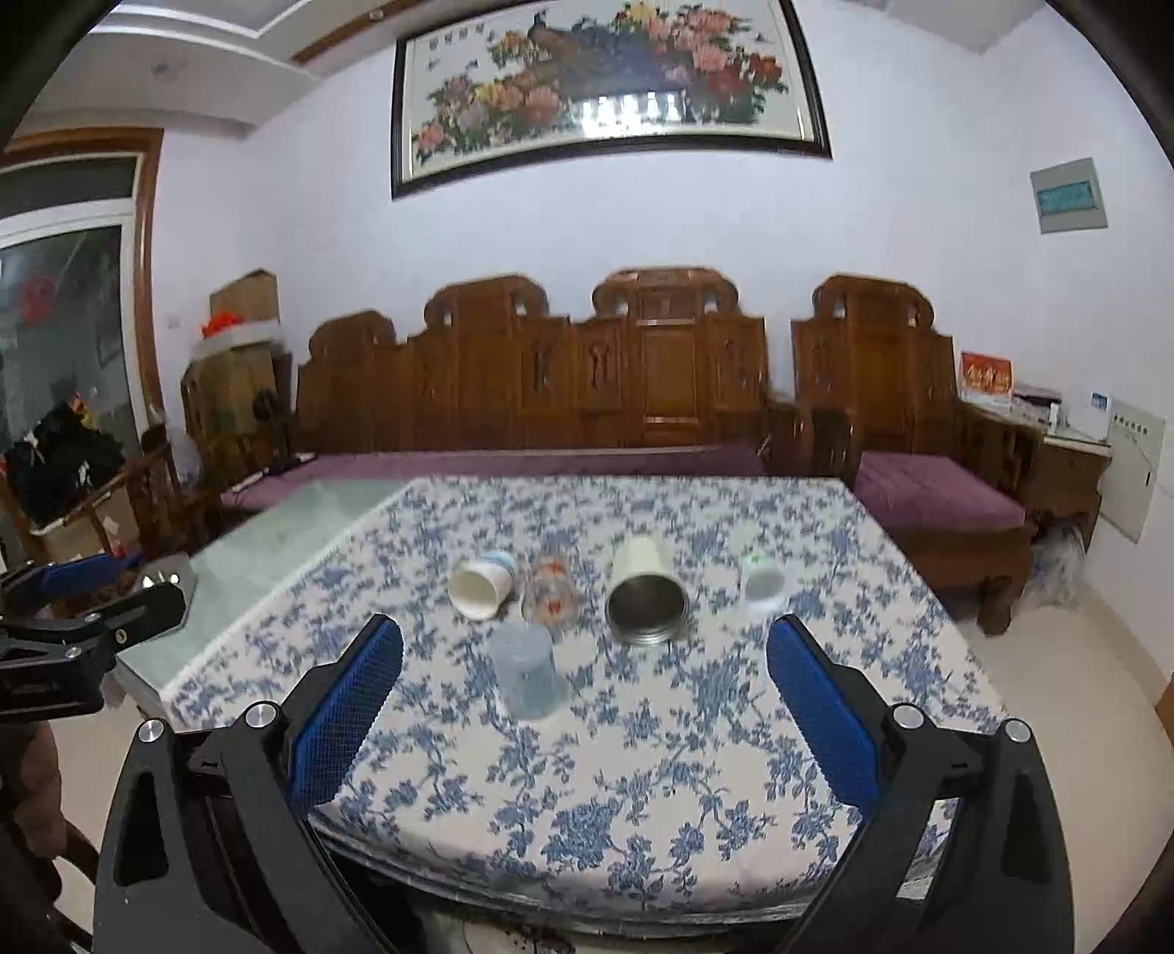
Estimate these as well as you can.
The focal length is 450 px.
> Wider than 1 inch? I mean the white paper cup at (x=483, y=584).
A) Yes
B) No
A) Yes
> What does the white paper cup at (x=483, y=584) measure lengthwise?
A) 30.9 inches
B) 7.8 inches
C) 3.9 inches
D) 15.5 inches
C) 3.9 inches
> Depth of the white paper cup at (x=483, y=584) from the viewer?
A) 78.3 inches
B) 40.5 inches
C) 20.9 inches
C) 20.9 inches
